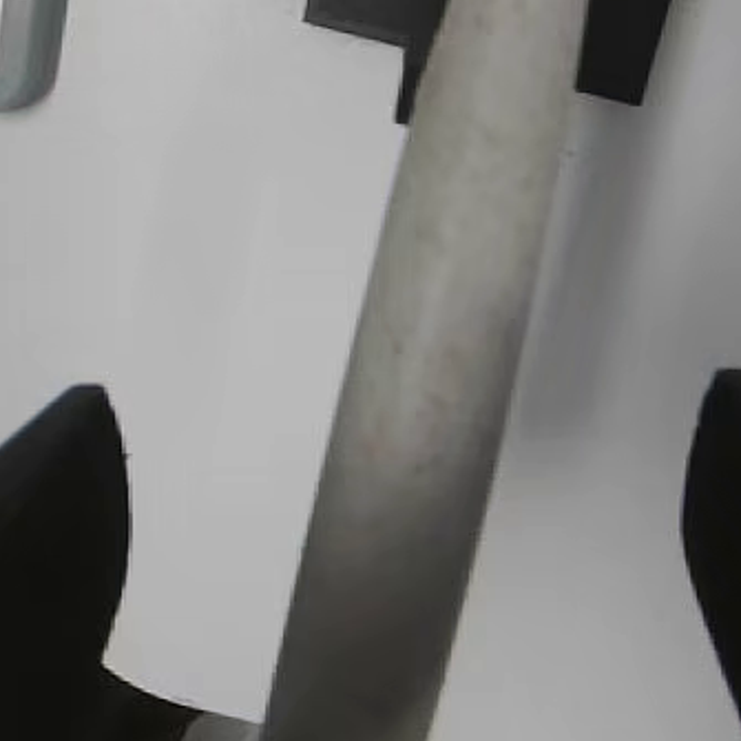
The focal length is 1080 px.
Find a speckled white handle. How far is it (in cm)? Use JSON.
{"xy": [461, 286], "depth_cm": 10.9}
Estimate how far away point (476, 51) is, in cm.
10.7
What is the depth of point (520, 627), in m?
0.284
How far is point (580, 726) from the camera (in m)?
0.291
